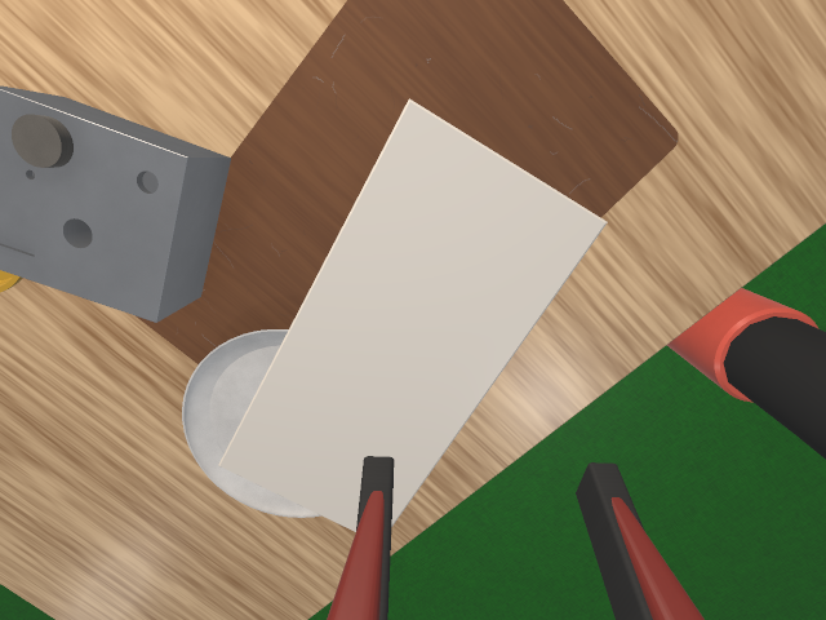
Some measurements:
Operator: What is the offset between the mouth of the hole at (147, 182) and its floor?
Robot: 0.007 m
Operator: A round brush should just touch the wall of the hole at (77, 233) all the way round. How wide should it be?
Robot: 0.022 m
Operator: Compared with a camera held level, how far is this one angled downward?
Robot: 72 deg
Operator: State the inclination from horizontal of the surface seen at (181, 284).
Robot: 90 deg
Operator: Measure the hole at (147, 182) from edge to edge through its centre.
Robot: 0.015 m
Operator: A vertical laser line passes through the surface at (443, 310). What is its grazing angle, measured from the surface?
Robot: 90 deg
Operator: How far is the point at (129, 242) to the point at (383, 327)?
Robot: 0.260 m
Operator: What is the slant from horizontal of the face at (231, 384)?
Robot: 0 deg
